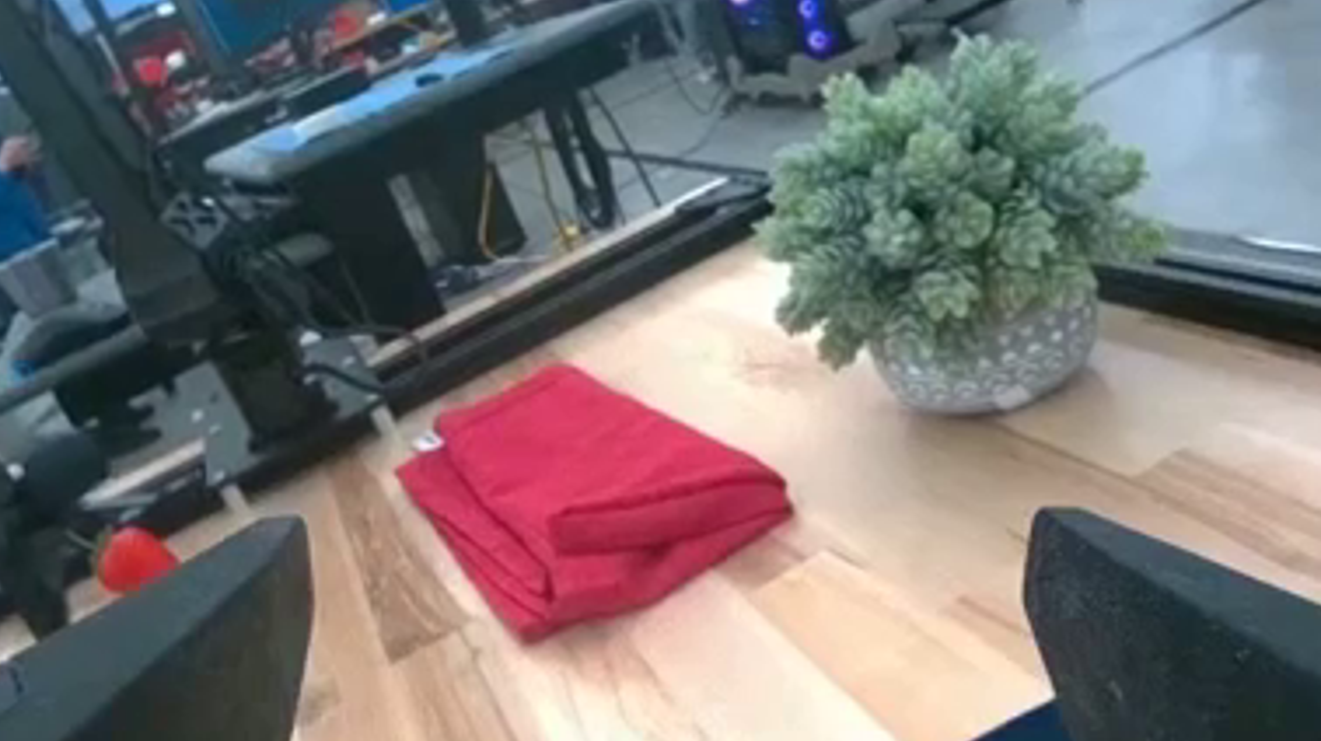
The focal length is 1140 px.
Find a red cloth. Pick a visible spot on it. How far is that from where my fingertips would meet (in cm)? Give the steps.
Where the fingertips would meet: pixel (671, 551), depth: about 10.9 cm
Red cloth: pixel (585, 505), depth: about 46.9 cm
Ahead = object depth - fingertip depth = 46.9 - 10.9 = 36.0 cm
Right of the fingertips: about -0.1 cm
Down from the fingertips: about 4.2 cm
Total distance = sqrt(ahead^2 + right^2 + down^2) = sqrt(36.0^2 + (-0.1)^2 + 4.2^2) = 36.2 cm
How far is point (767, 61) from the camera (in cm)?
429.7
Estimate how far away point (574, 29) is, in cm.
124.6
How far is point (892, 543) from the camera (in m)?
0.42
